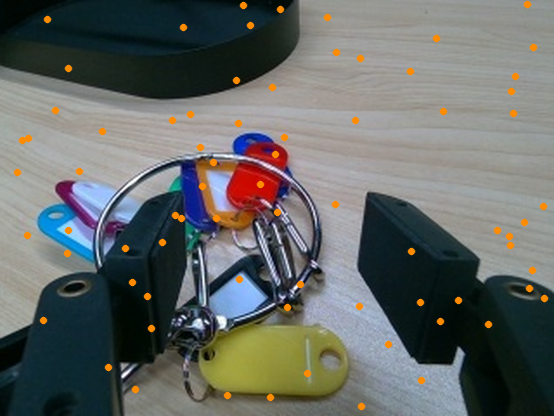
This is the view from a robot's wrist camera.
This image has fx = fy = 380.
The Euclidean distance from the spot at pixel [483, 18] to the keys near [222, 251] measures 24.8 centimetres.
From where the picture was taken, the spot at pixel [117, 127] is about 22.0 centimetres away.
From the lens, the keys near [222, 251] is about 15.3 centimetres away.
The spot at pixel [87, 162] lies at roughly 20.0 centimetres from the camera.
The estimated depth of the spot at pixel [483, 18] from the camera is 26.8 centimetres.
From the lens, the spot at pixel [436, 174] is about 17.6 centimetres away.
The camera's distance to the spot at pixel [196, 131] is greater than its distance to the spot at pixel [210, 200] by 5.1 centimetres.
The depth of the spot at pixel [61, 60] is 24.8 centimetres.
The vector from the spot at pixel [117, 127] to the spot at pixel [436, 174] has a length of 17.7 centimetres.
